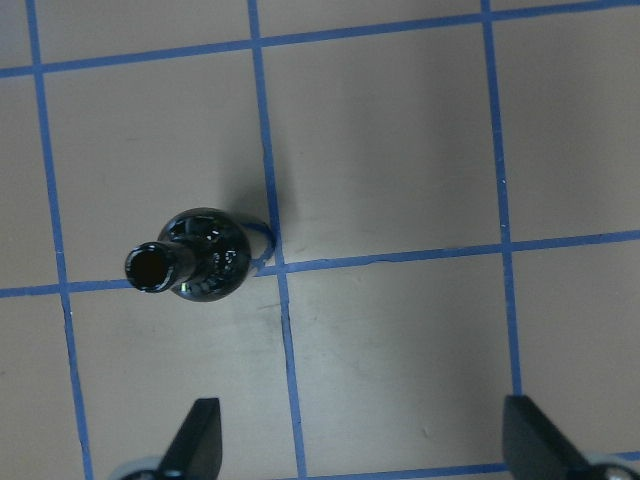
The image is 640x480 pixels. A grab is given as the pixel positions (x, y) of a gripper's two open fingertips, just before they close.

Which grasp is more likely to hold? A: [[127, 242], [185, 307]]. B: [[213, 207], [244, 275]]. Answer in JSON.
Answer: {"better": "A", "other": "misses"}

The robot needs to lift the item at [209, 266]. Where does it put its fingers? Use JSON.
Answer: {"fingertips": [[153, 229], [180, 299]]}

